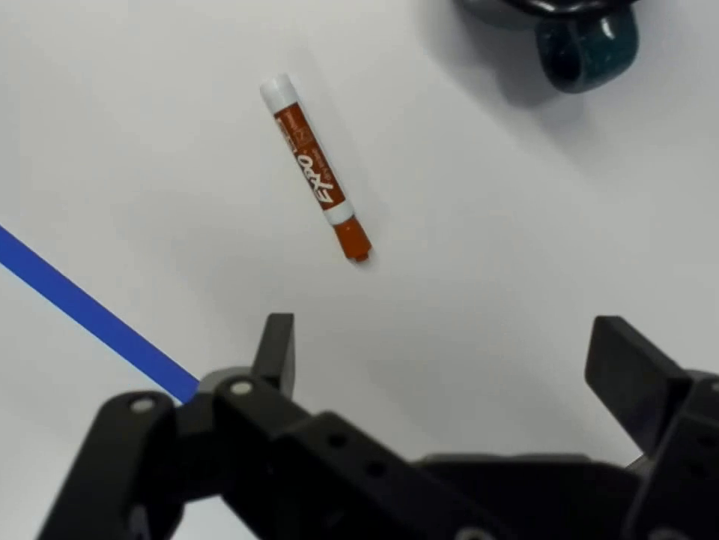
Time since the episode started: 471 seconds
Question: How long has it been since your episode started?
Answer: It has been 471 seconds since the episode started.

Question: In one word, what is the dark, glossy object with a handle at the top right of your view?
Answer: Mug

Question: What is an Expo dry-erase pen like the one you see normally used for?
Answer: It is normally used for writing on whiteboards.

Question: Looking at this photo, is the surface at column 685, row 183 farther from the camera than the surface at column 454, row 474?
Answer: Yes.

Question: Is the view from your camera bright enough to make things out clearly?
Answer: Yes, the scene is well lit and things are easy to make out.

Question: How far would I have to move to get from the reddish-brown cap at column 353, row 236 to the surface at column 454, row 474 in a straight line? Answer in inches. Answer in a sentence.
Answer: The 3D distance between the reddish-brown cap at column 353, row 236 and the surface at column 454, row 474 comes to 10.3in.

Question: How do the surface at column 617, row 397 and the reddish-brown cap at column 353, row 236 compare, which is closer to the camera? Answer in a sentence.
Answer: Out of the surface at column 617, row 397 and the reddish-brown cap at column 353, row 236, closest to the camera is the surface at column 617, row 397.

